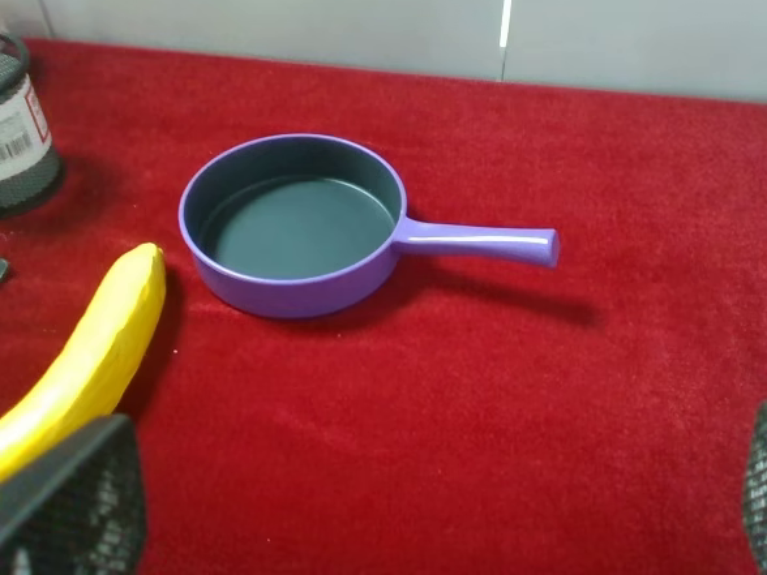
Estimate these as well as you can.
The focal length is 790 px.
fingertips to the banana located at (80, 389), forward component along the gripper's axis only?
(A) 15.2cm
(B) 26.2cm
(B)
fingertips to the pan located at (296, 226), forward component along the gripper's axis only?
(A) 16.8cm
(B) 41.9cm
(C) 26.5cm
(B)
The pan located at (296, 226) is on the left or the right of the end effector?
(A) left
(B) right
(A)
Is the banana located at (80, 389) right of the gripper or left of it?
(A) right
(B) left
(B)
